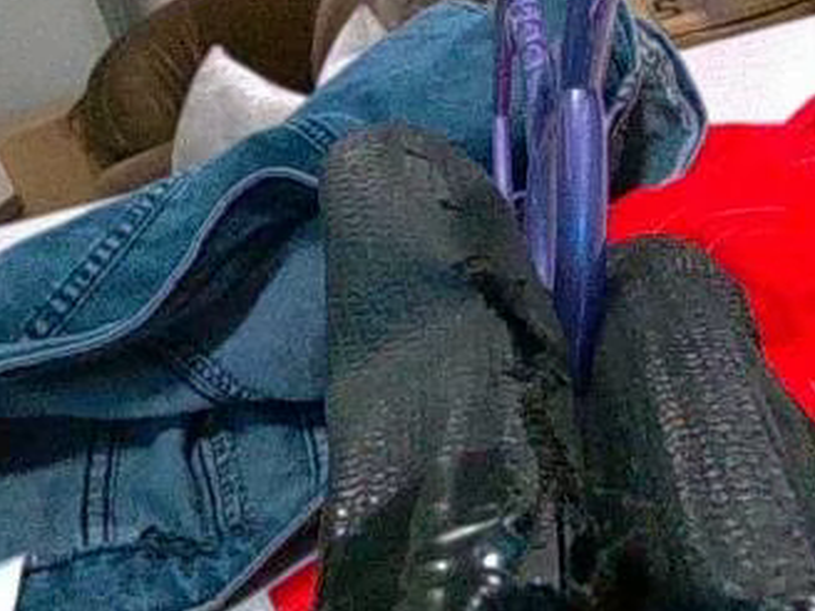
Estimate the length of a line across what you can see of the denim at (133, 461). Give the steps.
True size ≈ 13.9 cm
Edge pixels: (13, 249), (216, 607)
Apparent size = sqrt((216 - 13)^2 + (607 - 249)^2) = 412 px
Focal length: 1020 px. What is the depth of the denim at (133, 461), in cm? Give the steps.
Depth = focal length * true size / apparent size = 1020 * 13.9 / 412 = 34.4 cm
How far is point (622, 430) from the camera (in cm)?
6.7
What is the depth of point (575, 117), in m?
0.088
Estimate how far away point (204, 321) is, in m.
0.343
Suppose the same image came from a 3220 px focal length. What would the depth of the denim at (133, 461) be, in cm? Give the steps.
Depth = focal length * true size / apparent size = 3220 * 13.9 / 412 = 108.6 cm
